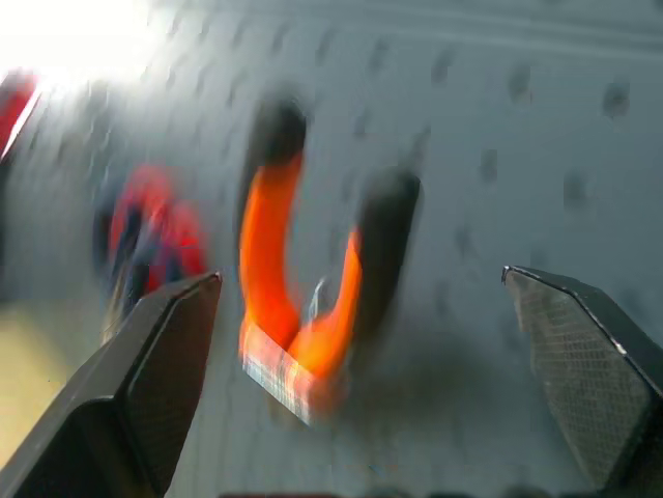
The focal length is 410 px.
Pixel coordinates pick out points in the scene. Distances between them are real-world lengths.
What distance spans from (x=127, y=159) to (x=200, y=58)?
0.275 ft

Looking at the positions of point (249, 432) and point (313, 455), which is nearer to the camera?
point (313, 455)

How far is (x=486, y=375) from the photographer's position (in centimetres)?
13.0

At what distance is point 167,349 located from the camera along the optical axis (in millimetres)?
72

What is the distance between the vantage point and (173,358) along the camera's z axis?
75 mm

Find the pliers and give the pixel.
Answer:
[312,301]

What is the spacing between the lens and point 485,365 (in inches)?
5.09

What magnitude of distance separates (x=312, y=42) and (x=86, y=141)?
19.5 cm

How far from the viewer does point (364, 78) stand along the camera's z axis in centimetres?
14.6

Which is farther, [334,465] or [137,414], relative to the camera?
[334,465]

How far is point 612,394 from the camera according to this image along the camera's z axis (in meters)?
0.07

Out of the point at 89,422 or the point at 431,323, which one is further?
the point at 431,323

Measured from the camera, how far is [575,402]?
0.250ft

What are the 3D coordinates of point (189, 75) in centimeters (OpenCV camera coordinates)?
(-6.8, -8.6, 20.1)

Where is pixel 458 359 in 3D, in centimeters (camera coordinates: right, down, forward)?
(4.3, 3.6, 13.4)

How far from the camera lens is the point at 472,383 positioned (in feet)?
0.44

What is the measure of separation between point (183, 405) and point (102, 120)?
24.2cm

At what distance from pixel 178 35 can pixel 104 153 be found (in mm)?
99
